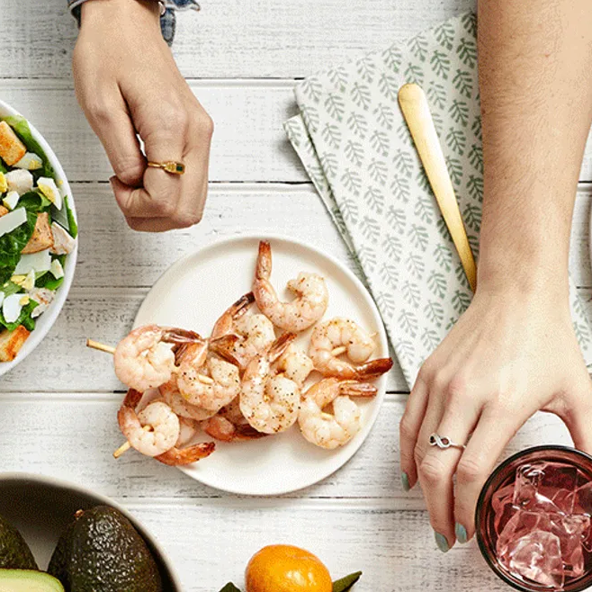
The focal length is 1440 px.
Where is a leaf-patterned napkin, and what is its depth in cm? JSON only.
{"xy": [398, 183], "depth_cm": 92.6}
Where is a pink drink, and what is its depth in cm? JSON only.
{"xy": [551, 520], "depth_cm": 79.8}
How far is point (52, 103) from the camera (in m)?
0.93
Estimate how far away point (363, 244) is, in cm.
92.0
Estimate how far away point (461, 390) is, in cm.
81.9
